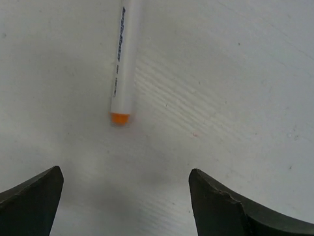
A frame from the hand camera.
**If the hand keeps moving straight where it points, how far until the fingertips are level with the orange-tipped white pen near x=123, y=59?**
about 6.4 cm

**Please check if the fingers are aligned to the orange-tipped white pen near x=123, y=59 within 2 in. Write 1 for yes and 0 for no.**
1

